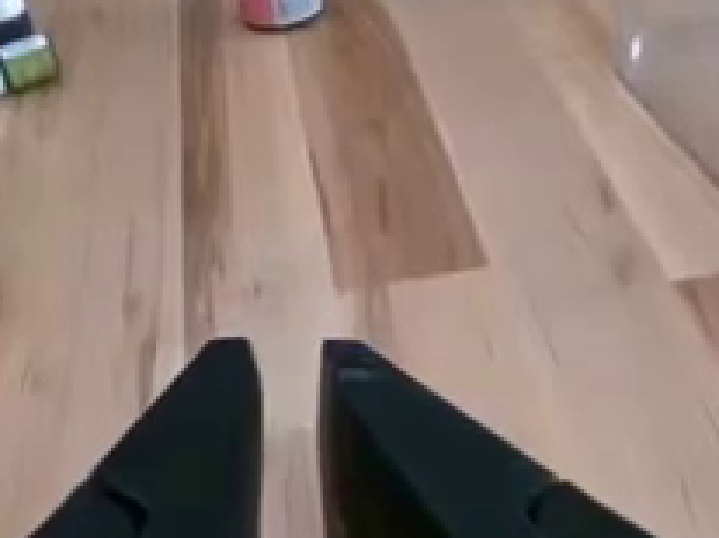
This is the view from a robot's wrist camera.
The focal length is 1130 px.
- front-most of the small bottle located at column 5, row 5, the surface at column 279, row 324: surface at column 279, row 324
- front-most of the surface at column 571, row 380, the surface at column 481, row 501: surface at column 481, row 501
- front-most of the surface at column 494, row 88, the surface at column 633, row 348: surface at column 633, row 348
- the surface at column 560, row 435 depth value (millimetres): 279
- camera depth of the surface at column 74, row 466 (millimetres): 283
